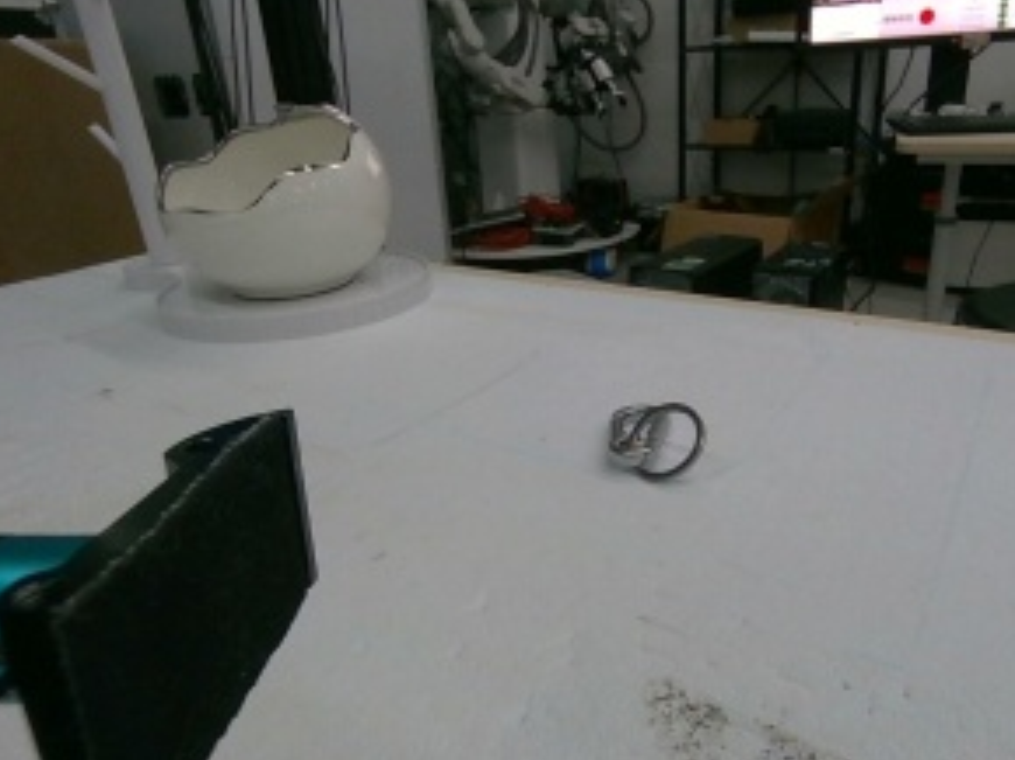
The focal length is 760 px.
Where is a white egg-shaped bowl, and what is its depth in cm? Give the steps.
Position in the image: (274, 208)
Edge pixels: (181, 251), (383, 170)
Apparent span = √((383 − 181)² + (251 − 170)²) = 218 px
Physical span ≈ 12.2 cm
Distance = focal length × physical span ÷ apparent span = 760 × 12.2 ÷ 218 = 42.5 cm
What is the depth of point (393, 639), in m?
0.19
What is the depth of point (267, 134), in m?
0.49
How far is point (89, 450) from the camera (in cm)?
30.7
